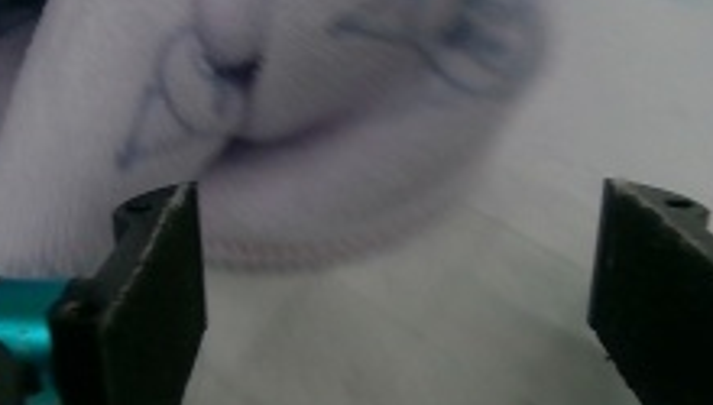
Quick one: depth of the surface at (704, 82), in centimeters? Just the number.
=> 13
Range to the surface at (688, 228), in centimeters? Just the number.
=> 8
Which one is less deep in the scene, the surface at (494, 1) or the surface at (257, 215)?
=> surface at (494, 1)
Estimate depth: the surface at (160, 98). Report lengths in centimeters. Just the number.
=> 10
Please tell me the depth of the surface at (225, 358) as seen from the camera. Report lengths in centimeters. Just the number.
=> 11
